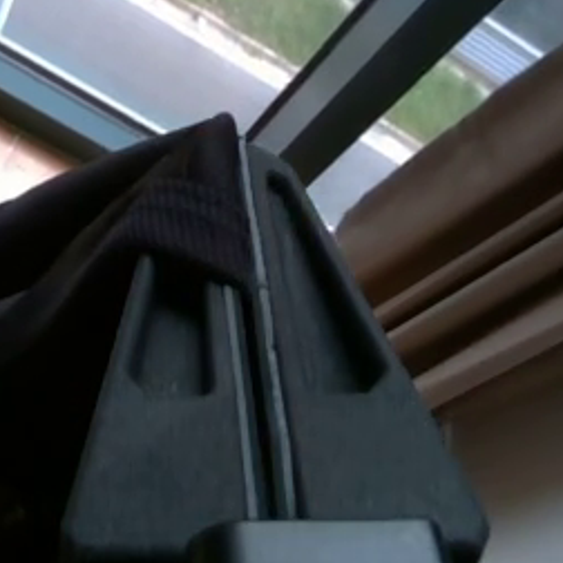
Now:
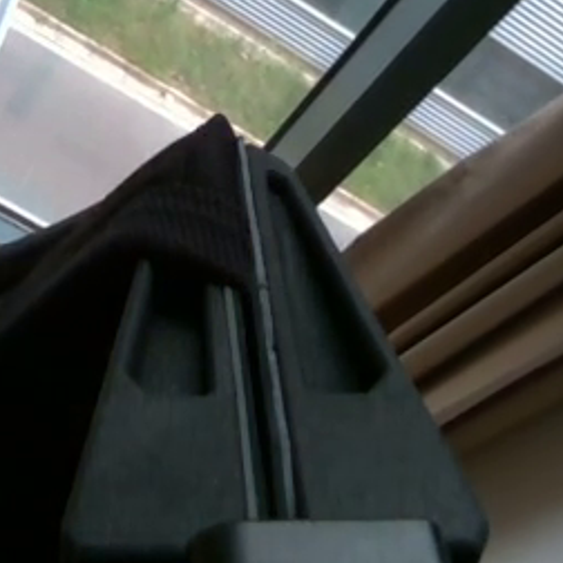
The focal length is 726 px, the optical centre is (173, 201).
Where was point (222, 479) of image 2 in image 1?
on the gripper
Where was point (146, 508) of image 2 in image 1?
on the gripper
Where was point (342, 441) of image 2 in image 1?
on the gripper
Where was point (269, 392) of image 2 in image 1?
on the gripper
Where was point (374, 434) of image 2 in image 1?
on the gripper
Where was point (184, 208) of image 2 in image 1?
on the gripper
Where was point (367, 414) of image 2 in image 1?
on the gripper
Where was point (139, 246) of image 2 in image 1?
on the gripper
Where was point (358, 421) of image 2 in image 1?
on the gripper
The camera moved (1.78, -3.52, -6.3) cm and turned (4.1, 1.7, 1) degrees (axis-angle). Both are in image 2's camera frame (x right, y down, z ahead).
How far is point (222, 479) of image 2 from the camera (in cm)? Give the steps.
In image 1: it moves with the camera, so can't triangulate
Estimated depth ~ 8.2 cm
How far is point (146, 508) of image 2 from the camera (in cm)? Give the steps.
In image 1: it moves with the camera, so can't triangulate
Estimated depth ~ 7.8 cm
